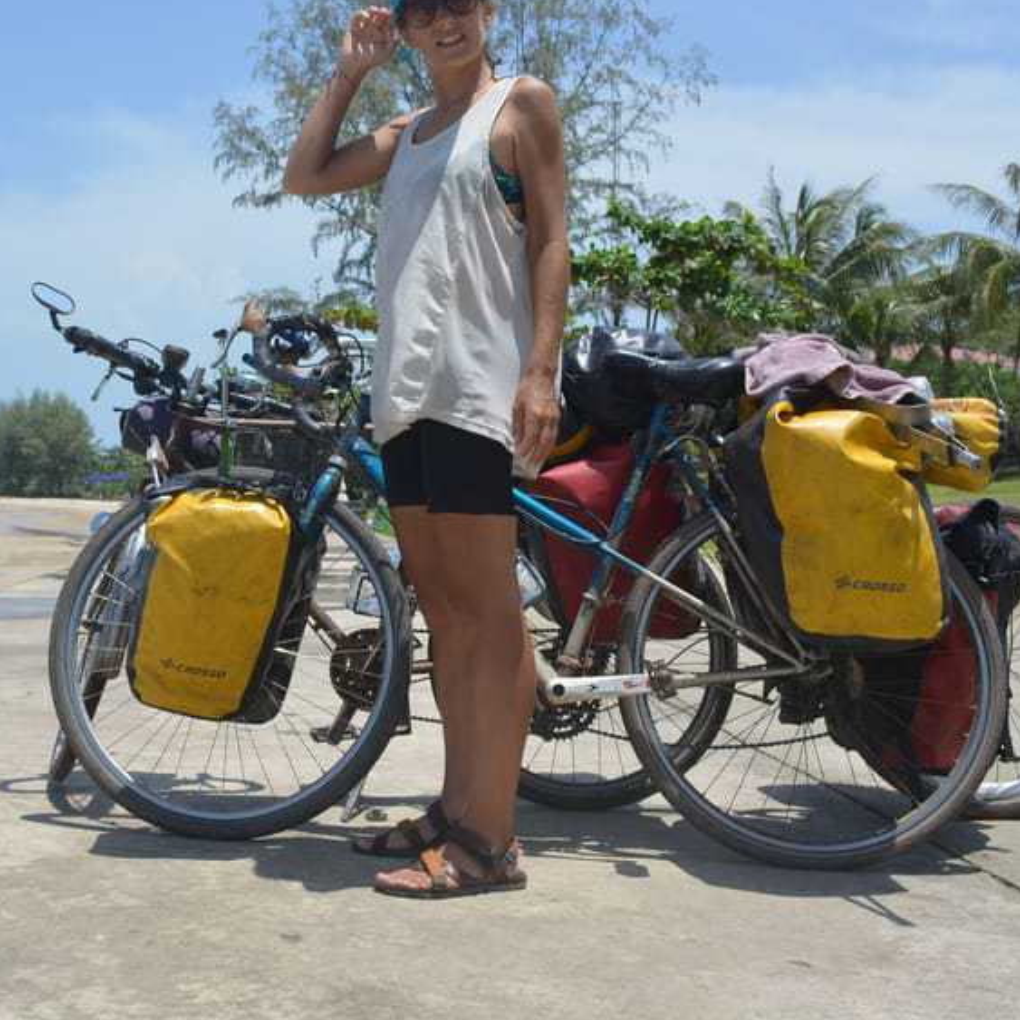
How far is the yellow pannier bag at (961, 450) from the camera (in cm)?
367.0
